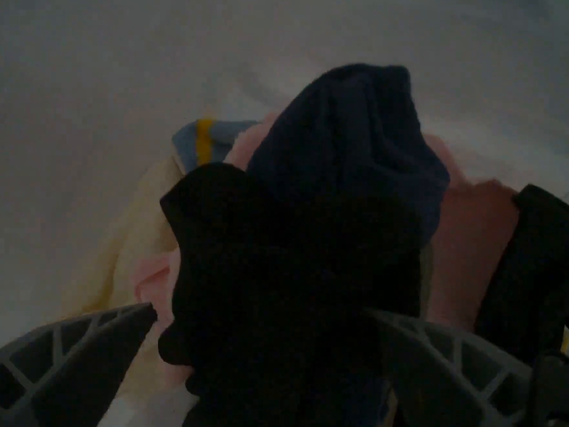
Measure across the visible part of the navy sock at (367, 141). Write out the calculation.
Real size ≈ 7.2 cm
Endpoints: (281, 113), (444, 167)
Apparent size = √((444 − 281)² + (167 − 113)²) = 172 px
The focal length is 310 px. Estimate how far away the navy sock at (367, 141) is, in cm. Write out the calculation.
Distance from the camera = focal length × real size ÷ apparent size = 310 × 7.2 ÷ 172 = 13.0 cm
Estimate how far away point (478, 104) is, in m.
0.234
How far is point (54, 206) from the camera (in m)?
0.380
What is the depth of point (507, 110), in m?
0.223
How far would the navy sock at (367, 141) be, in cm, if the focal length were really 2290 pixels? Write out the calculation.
Distance from the camera = focal length × real size ÷ apparent size = 2290 × 7.2 ÷ 172 = 95.9 cm
